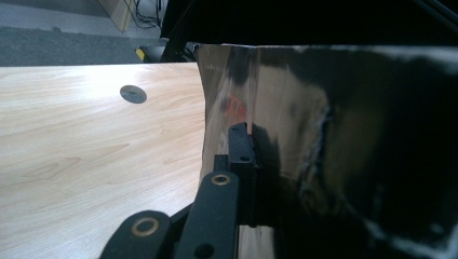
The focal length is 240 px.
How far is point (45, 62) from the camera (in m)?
1.14
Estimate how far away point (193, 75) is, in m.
0.59
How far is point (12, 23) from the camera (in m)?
1.19
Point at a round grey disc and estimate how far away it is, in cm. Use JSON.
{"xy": [133, 93], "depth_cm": 44.9}
